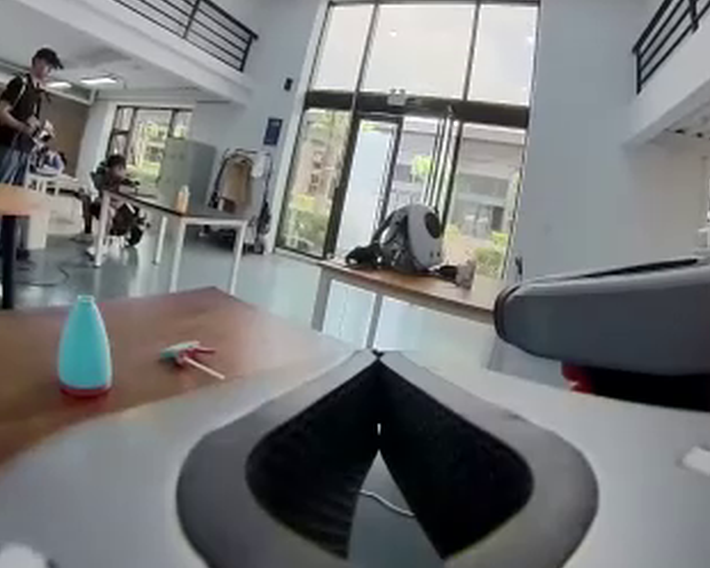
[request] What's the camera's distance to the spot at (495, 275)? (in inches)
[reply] Roughly 164.7 in
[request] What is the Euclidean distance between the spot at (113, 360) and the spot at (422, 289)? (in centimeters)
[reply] Roughly 124.5 cm
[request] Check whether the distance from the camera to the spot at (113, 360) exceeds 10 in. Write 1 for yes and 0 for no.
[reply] 1
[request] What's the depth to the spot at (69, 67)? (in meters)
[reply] Roughly 4.063 m
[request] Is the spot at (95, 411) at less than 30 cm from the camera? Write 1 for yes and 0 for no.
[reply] 0
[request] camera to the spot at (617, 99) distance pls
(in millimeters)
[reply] Roughly 3014 mm
